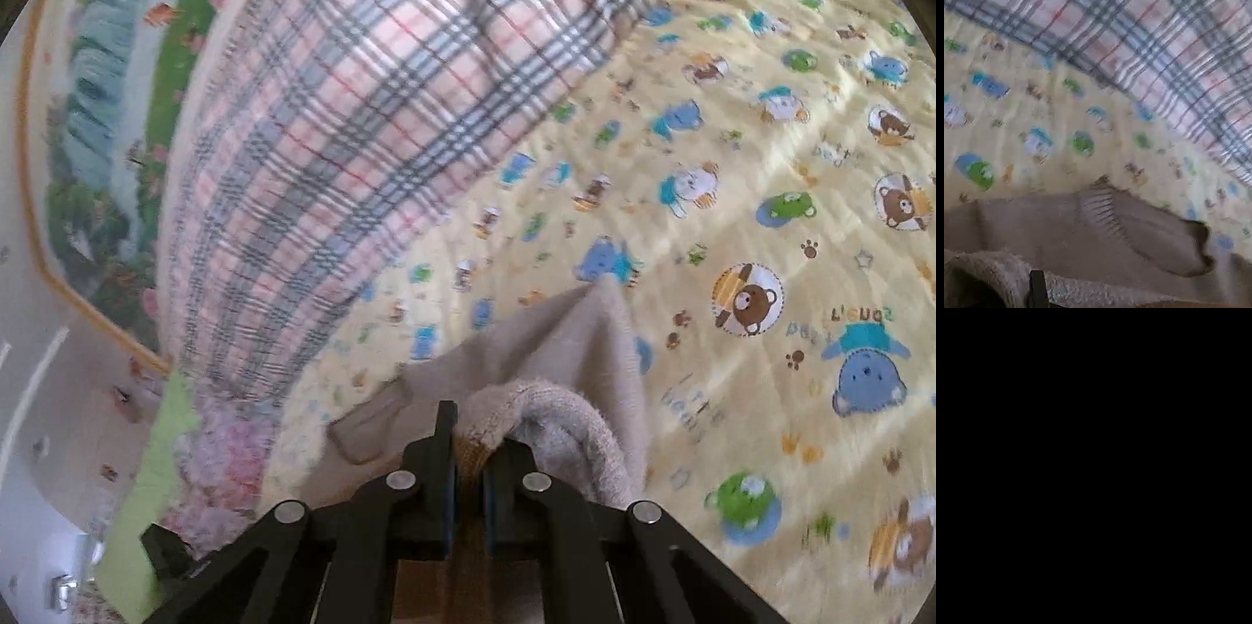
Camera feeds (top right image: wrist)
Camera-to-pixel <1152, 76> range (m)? That's 0.422 m.
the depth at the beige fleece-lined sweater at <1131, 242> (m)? Depth: 0.256 m.
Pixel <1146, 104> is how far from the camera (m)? The depth is 0.432 m.
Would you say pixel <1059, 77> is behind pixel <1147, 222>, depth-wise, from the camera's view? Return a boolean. true
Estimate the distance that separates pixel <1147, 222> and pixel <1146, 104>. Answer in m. 0.195 m
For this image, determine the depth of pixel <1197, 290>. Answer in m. It's 0.279 m away.
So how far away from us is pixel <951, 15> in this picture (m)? About 0.305 m.
